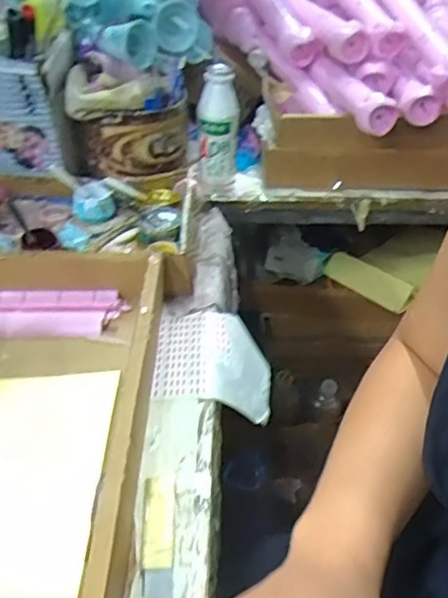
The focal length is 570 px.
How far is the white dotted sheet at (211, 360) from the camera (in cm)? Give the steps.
Edges: (154, 372), (271, 372)
True size ~ 10.7 cm
Size in the image = 271 - 154 = 117 px
Distance from the camera = focal length * true size / size in the image = 570 * 10.7 / 117 = 52.1 cm
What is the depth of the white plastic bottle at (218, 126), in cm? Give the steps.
Edges: (217, 63), (217, 190)
True size ~ 16.2 cm
Size in the image = 190 - 63 = 127 px
Distance from the camera = focal length * true size / size in the image = 570 * 16.2 / 127 = 72.7 cm
